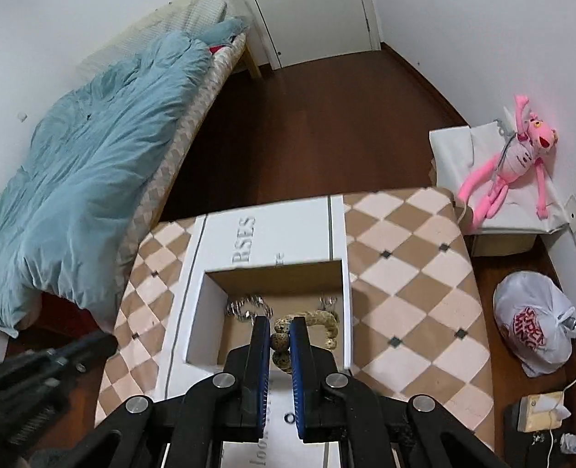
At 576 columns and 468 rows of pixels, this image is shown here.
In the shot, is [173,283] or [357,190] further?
[357,190]

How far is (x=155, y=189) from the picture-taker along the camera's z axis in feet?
2.223

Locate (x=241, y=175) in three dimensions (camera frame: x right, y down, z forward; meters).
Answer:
(-0.220, -0.283, 1.328)

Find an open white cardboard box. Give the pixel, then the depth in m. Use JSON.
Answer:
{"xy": [195, 308], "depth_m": 0.315}

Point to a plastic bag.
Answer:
[533,327]

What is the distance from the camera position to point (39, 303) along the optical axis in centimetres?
48.0

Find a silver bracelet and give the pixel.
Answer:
(248, 306)

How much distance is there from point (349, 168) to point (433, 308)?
0.938 meters

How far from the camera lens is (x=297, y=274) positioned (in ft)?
1.097

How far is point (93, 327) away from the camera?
545mm

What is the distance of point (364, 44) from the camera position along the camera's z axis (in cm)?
190.7

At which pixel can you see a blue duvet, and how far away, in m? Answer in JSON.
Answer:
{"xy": [89, 180], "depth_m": 0.505}

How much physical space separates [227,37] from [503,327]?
76.38 inches

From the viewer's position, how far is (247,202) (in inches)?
47.35

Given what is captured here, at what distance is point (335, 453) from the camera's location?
0.777ft

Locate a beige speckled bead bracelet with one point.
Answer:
(318, 320)

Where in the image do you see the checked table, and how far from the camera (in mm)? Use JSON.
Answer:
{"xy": [409, 262], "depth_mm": 352}

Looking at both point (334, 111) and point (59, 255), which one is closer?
point (59, 255)

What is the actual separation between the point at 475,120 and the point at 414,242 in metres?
0.980

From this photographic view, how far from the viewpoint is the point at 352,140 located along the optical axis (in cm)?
127.4

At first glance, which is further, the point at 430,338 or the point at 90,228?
the point at 90,228

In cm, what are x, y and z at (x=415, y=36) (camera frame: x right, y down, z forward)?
(74.4, -115.9, 122.6)

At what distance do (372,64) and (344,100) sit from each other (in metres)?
0.640
